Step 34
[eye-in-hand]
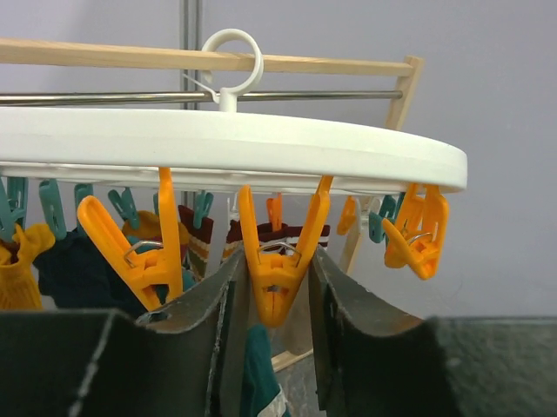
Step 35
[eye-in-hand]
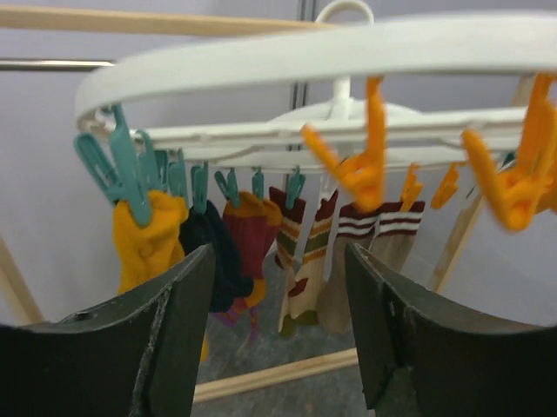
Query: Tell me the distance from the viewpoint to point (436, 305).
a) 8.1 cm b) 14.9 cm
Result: a
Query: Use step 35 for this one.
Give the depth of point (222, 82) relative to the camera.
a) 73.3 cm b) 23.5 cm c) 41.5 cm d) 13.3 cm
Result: d
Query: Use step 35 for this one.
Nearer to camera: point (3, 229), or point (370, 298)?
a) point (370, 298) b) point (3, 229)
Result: a
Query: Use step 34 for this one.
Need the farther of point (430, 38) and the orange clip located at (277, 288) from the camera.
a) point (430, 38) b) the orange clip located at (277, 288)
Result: a
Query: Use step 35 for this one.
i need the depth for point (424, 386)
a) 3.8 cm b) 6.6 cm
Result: b
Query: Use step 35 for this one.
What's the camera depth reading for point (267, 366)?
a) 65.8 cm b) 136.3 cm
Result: a
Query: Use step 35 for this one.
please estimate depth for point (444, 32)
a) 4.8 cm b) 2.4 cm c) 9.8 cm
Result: c
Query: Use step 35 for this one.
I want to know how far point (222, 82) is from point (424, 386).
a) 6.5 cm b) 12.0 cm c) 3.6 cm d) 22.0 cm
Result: b
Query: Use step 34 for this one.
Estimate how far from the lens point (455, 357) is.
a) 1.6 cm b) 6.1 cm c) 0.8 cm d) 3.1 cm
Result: d
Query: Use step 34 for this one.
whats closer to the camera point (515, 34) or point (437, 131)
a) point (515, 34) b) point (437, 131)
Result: a
